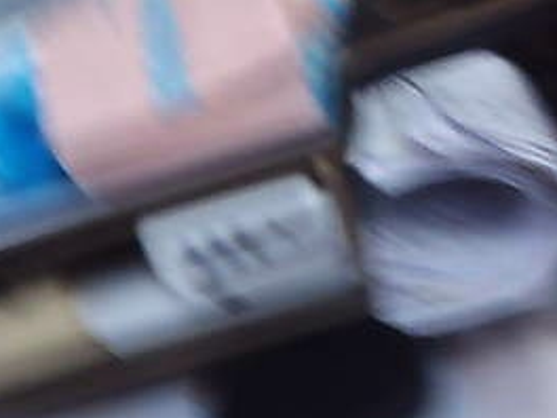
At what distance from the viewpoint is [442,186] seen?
402mm

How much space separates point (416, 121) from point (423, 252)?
4.9 cm

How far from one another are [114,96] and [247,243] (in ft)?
0.271

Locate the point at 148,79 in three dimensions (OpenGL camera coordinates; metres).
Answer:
(-0.050, 0.050, -0.370)

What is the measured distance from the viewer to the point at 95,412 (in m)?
0.467

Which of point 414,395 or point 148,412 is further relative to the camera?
point 148,412

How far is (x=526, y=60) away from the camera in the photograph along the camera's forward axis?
0.504 metres

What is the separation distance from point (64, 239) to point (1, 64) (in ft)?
0.264

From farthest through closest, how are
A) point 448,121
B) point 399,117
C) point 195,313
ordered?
point 195,313
point 399,117
point 448,121

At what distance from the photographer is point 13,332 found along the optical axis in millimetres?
434

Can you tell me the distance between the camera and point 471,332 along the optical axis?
0.433 meters

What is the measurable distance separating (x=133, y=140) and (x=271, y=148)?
0.177 ft

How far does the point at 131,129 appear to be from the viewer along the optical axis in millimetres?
370

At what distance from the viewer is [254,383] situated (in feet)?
1.360

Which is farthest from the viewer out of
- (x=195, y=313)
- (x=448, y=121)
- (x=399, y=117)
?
(x=195, y=313)

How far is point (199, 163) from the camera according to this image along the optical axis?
38.5 centimetres

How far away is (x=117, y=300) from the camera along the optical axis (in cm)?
43.2

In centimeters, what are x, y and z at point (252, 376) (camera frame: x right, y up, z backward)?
(-1.1, -7.4, -42.0)

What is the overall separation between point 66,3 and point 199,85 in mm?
78

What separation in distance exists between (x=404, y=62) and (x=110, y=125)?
15.9 cm

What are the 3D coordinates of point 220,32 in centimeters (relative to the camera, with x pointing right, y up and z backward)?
(-2.2, 6.6, -36.9)

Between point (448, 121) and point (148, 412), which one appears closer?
point (448, 121)
